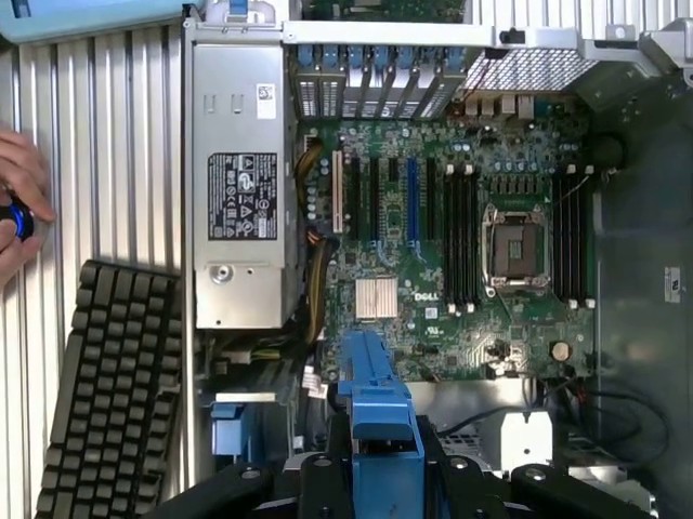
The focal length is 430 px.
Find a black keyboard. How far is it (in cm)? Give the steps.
Pixel: (113, 395)
Opposite edges: (59, 387), (175, 408)
Apparent size = sqrt((175 - 59)**2 + (408 - 387)**2) = 118 px
Physical size ~ 12.3 cm
Depth = focal length * physical size / apparent size = 430 * 12.3 / 118 = 44.8 cm
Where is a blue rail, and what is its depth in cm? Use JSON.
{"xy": [235, 430], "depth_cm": 32.3}
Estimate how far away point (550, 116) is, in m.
0.476
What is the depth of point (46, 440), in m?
0.472
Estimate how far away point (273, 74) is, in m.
0.314
